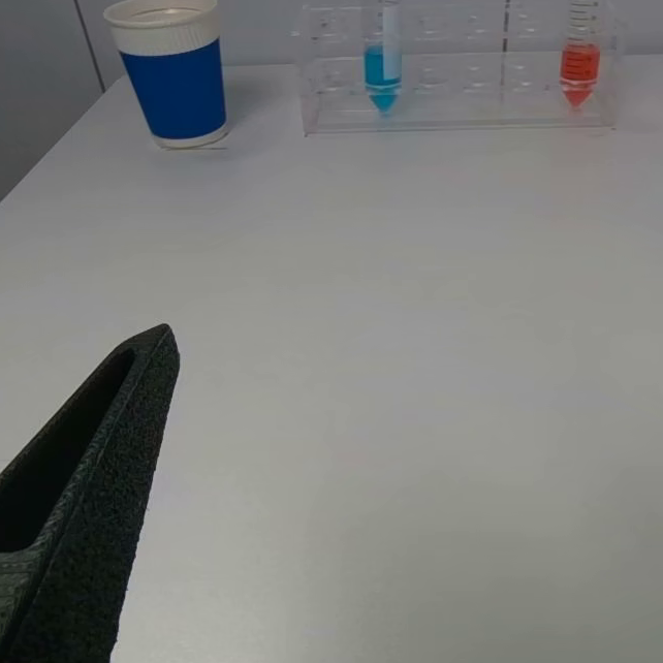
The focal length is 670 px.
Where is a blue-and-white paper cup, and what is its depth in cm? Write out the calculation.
Pixel: (165, 85)
Opposite edges: (128, 74), (220, 67)
Size in the image = sqrt((220 - 128)^2 + (74 - 67)^2) = 92 px
Actual size ≈ 6.3 cm
Distance = focal length * actual size / size in the image = 670 * 6.3 / 92 = 45.9 cm
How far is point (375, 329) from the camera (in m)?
0.34
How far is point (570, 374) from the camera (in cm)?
30.7
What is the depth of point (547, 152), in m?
0.48
